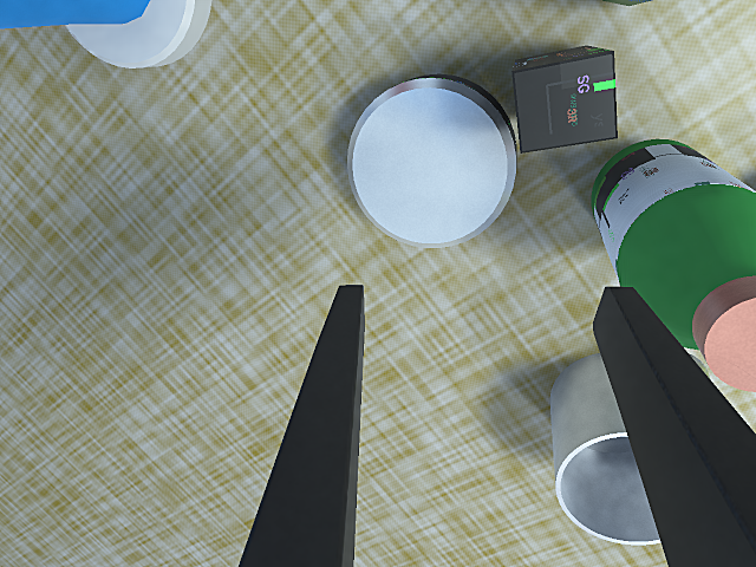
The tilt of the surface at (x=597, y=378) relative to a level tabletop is 90 deg.
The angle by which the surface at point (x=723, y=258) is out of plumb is 27 deg.
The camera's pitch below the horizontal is 62 deg.
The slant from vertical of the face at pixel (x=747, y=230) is 27 deg.
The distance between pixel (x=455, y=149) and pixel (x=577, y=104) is 8cm.
